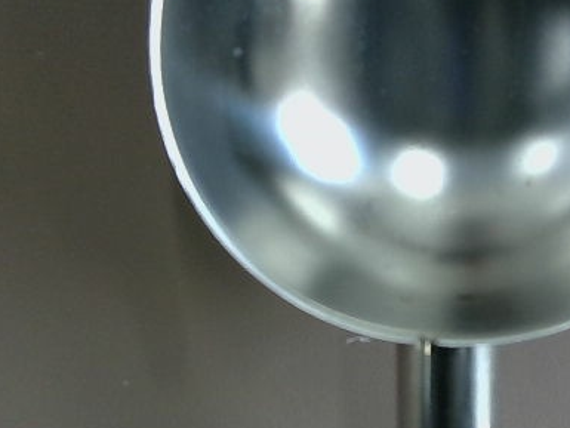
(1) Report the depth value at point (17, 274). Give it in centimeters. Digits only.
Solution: 17.0
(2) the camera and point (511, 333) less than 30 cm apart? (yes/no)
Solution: yes
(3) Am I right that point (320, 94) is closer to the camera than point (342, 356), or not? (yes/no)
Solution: yes
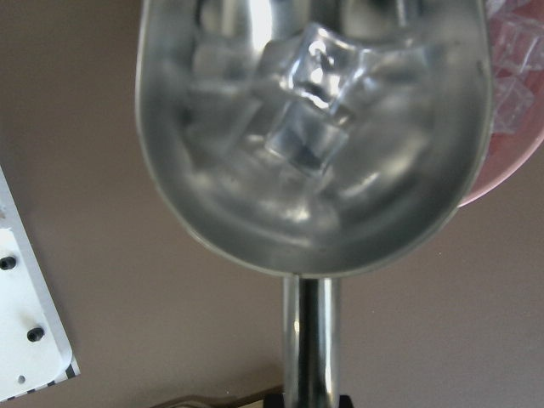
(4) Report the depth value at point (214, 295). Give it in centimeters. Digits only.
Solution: 30.7
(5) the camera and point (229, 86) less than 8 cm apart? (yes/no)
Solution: no
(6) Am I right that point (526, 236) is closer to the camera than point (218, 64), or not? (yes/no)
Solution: no
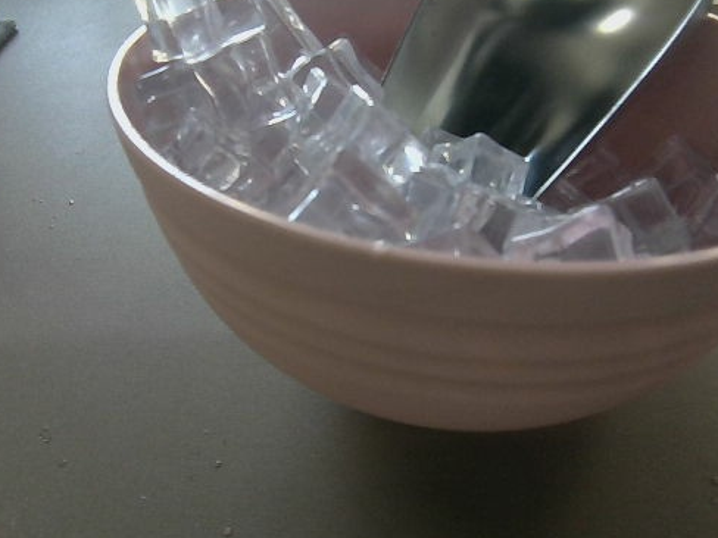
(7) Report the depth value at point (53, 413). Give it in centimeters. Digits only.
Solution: 24.8
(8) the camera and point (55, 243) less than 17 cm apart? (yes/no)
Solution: no
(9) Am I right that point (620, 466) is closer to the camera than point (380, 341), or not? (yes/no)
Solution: no
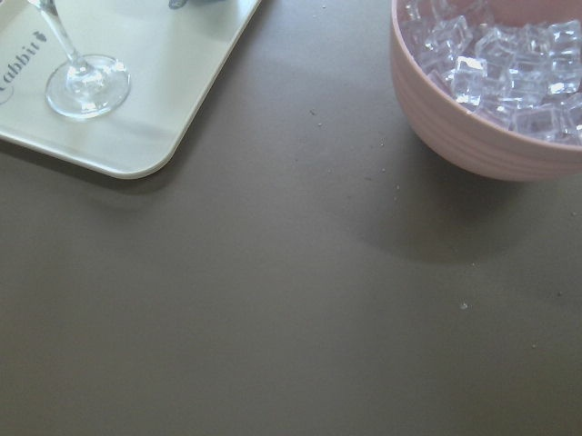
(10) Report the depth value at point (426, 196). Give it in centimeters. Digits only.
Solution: 32.4
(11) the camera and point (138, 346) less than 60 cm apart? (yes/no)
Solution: yes
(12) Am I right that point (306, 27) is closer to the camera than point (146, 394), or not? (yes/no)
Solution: no
